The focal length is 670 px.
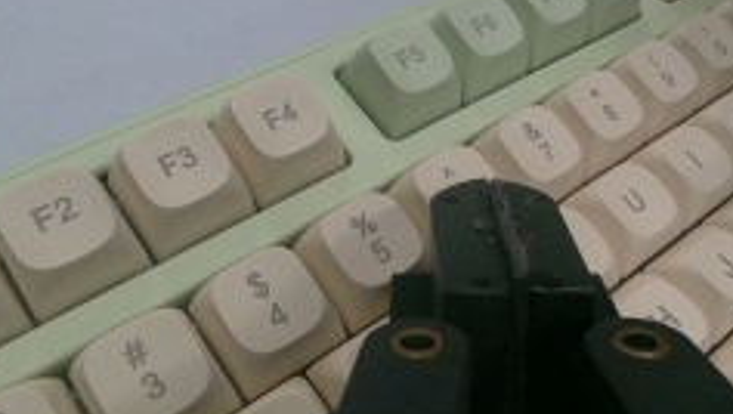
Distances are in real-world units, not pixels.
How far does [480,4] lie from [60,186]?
85mm

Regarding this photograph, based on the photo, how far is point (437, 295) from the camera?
3.11 inches

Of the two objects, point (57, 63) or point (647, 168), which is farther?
point (57, 63)

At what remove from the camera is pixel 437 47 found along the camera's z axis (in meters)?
0.13

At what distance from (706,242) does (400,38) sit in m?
0.07

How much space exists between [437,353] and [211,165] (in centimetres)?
5.6

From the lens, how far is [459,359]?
0.07m

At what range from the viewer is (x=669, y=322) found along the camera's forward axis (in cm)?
10.8

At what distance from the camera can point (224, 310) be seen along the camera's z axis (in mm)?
97

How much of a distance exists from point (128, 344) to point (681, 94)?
0.11 m

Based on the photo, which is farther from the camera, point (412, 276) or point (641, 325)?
point (412, 276)

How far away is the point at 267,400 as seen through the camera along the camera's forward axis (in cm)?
9.4

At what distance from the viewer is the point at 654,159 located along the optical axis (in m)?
0.13

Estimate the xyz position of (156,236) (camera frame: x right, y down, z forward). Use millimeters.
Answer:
(-32, 5, 106)

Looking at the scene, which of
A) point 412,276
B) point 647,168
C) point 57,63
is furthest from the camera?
point 57,63

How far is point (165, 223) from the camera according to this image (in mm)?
105

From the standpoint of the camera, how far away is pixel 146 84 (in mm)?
169

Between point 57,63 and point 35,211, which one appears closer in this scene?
point 35,211

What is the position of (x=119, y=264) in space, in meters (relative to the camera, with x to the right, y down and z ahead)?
(-0.037, 0.009, 0.103)

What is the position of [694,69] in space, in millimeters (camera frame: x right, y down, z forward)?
(71, -30, 142)

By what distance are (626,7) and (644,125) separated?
34mm

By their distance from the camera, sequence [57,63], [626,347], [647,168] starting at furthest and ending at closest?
[57,63], [647,168], [626,347]
